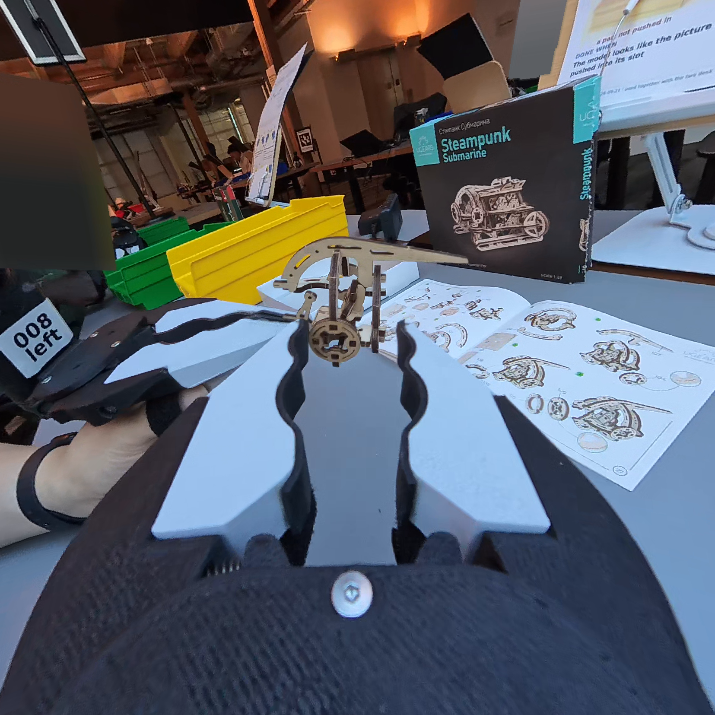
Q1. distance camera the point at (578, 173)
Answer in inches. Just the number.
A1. 11.5

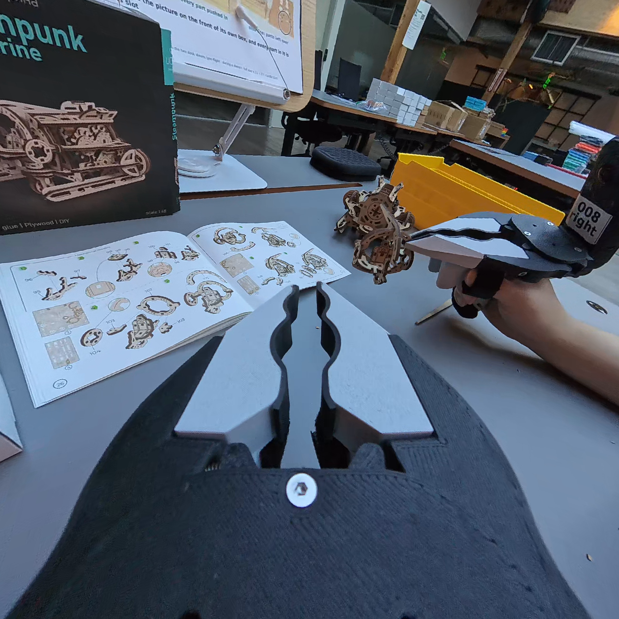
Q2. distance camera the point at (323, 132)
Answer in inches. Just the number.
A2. 101.0

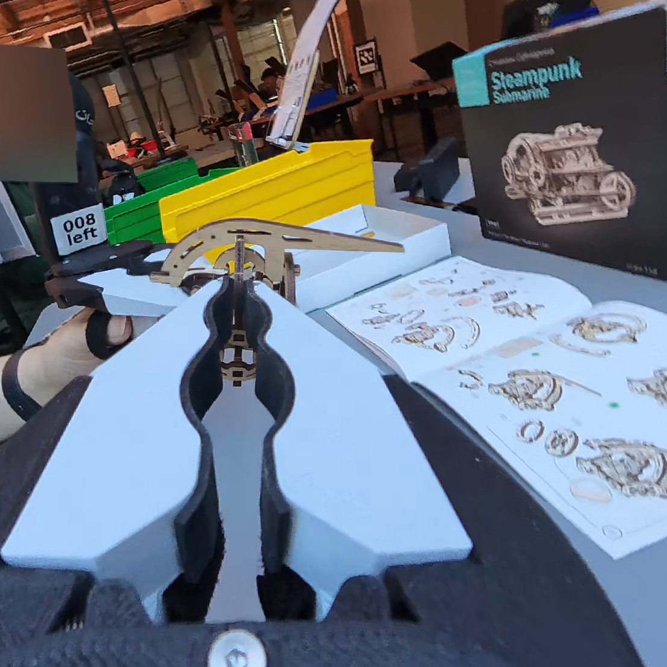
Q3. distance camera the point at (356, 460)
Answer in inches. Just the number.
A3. 3.1

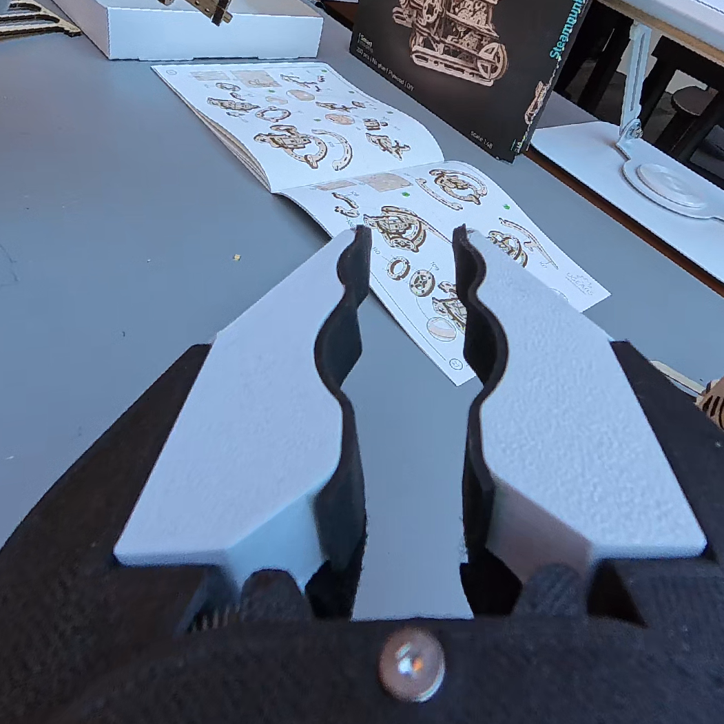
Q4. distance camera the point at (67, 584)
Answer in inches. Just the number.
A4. 2.7

